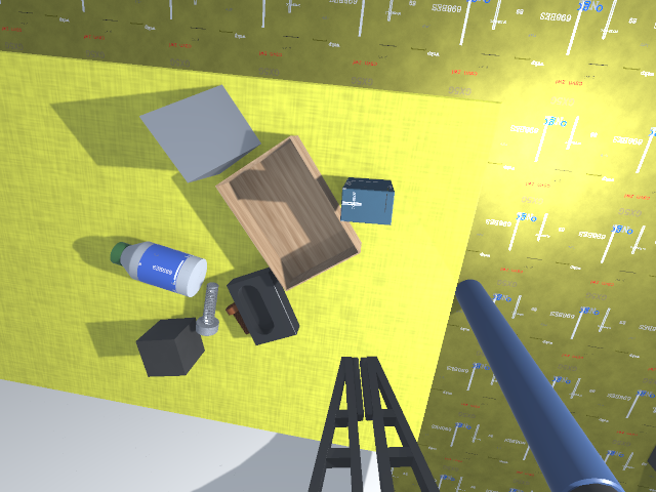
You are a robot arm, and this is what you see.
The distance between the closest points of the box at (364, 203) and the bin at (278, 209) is 0.8 cm.
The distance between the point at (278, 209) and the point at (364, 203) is 14.0 cm.
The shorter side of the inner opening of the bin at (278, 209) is 10.2 cm.
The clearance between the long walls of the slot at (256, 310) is 3.1 cm.
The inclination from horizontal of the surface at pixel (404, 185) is 0°.
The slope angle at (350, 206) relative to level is 0°.
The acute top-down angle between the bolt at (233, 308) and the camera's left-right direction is 61°.
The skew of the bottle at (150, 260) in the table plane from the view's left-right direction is 16°.
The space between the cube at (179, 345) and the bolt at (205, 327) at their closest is 0.8 cm.
